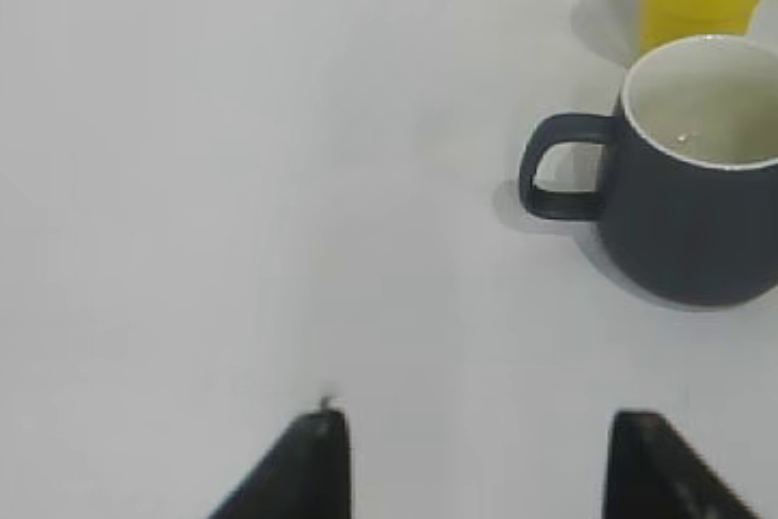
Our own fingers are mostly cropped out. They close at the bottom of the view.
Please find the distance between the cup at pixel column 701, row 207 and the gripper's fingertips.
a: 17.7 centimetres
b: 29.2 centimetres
b
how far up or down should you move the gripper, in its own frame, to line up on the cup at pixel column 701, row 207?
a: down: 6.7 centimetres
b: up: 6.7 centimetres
a
